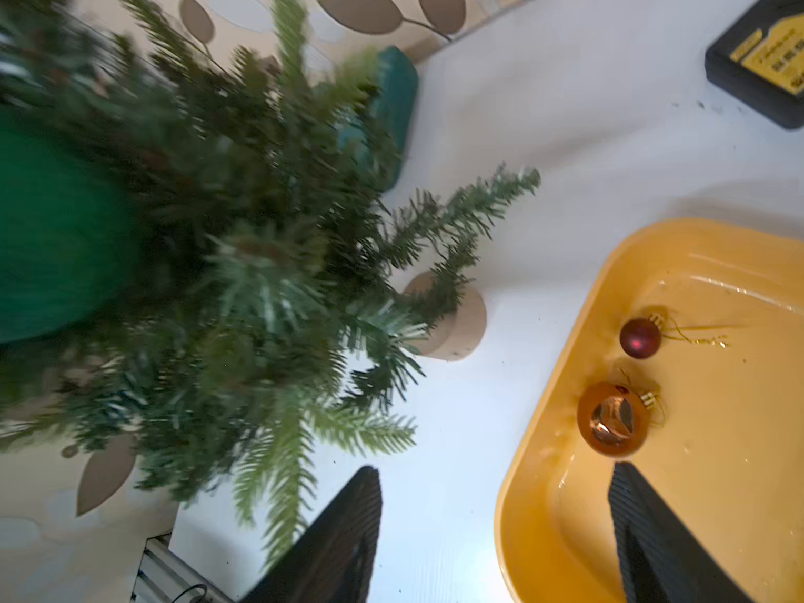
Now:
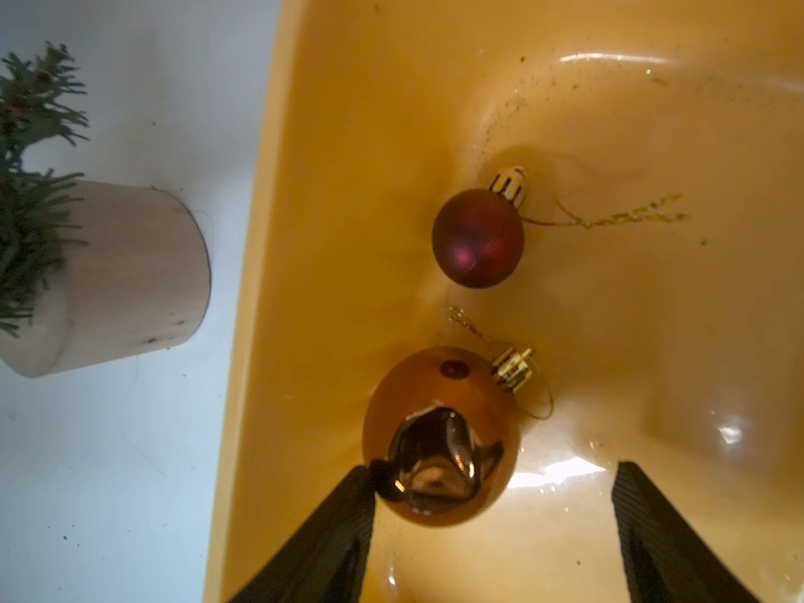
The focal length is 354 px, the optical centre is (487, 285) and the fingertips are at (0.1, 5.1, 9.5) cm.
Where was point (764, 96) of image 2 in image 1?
[775, 307]
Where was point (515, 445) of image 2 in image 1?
[645, 426]
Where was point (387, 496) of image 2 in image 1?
[584, 435]
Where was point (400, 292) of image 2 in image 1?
[599, 352]
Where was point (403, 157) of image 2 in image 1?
[616, 301]
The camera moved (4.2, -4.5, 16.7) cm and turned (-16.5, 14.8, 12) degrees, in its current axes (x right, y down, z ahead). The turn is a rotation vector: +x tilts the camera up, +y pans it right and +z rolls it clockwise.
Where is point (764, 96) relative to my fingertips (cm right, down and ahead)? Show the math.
In image 1: (775, 307)
Lens distortion: small
Without the rotation = (775, 307) rotated by (16.5, -14.8, -12) degrees = (644, 163)
Disparity in x = 644 - 764 = -120 px
Pixels from centre = 644 - 487 = 157 px
Depth = (focal length * move right - pixels from centre * move ahead) / disparity = (354 * 4.2 - 157 * 16.7) / (-120) = (1486.8 - 2621.9) / (-120) = -1135.1 / (-120) = 9.5 cm
Right of the camera ≈ 7.5 cm
Down from the camera ≈ -4.7 cm
Offset = (right, down, depth) - fingertips = (7.5, -4.7, 9.5) - (0.1, 5.1, 9.5) = (7.4, -9.8, 0.0) cm
Would closing now pinch that exact spot? no
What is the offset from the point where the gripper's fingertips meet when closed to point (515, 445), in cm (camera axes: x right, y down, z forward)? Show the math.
In image 1: (645, 426)
Lens distortion: small
Without the rotation = (645, 426) rotated by (16.5, -14.8, -12) degrees = (551, 289)
Disparity in y = 289 - 445 = -156 px
Pixels from centre = 289 - 285 = 4 px
Depth = (focal length * move down - pixels from centre * move ahead) / disparity = (354 * (-4.5) - 4 * 16.7) / (-156) = (-1593 - 66.8) / (-156) = -1659.8 / (-156) = 10.6 cm
Right of the camera ≈ 0.8 cm
Down from the camera ≈ 4.5 cm
Offset = (right, down, depth) - fingertips = (0.8, 4.5, 10.6) - (0.1, 5.1, 9.5) = (0.7, -0.6, 1.1) cm
Would closing now pinch that exact spot? maybe
